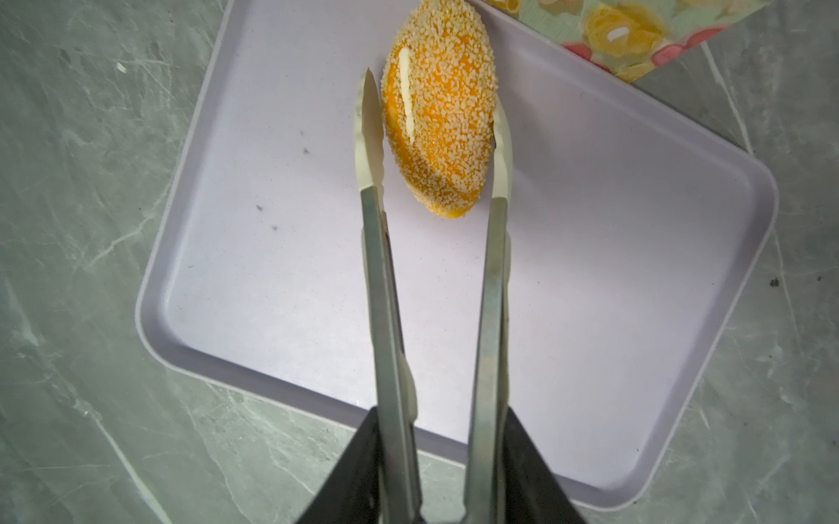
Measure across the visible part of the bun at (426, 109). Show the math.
Physical size ≈ 5.7 cm
Edge pixels: (384, 109), (495, 109)
Size in pixels = 495 − 384 = 111 px
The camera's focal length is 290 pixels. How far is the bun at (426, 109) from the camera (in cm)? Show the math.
Depth = focal length × physical size ÷ size in pixels = 290 × 5.7 ÷ 111 = 14.9 cm
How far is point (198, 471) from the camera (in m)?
0.210
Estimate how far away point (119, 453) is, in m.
0.203
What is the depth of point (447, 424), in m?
0.221
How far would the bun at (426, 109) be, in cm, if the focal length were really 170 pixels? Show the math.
Depth = focal length × physical size ÷ size in pixels = 170 × 5.7 ÷ 111 = 8.7 cm
